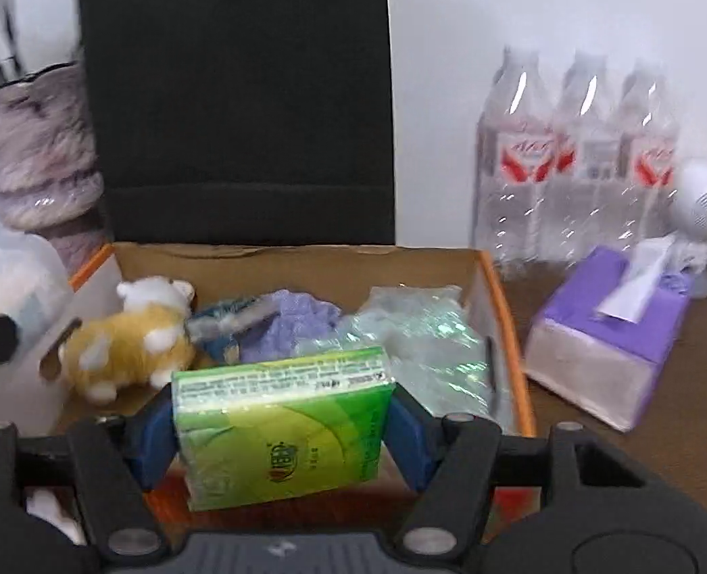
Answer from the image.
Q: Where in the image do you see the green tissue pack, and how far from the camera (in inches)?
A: (284, 430), 4.6 inches
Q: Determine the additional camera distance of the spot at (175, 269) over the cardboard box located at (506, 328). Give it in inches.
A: 4.7 inches.
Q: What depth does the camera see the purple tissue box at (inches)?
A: 12.1 inches.
